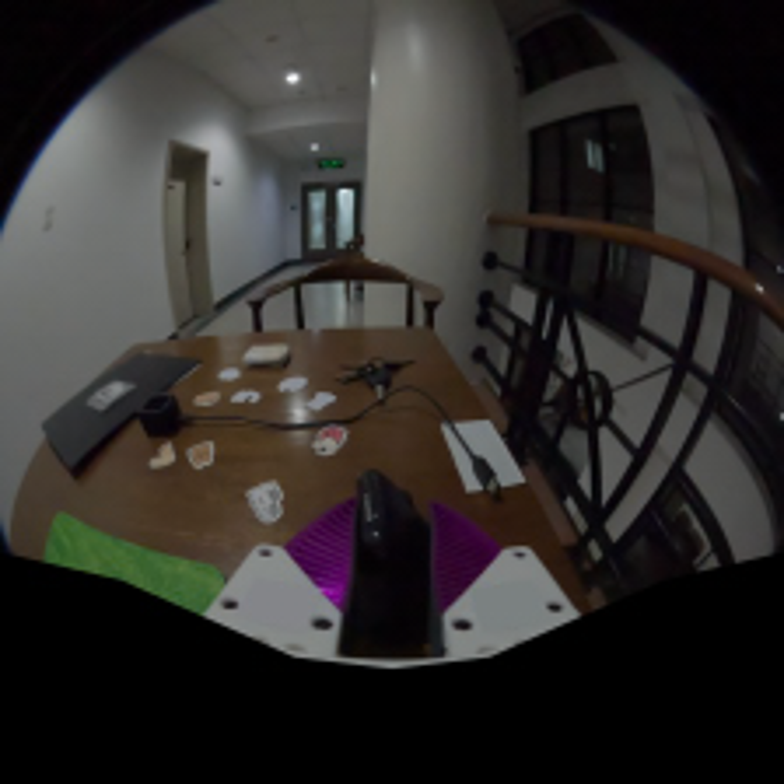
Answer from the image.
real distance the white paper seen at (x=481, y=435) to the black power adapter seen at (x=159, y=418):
36cm
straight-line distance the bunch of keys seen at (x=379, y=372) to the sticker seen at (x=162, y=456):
30cm
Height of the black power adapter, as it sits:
3cm
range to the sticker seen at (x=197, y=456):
26cm
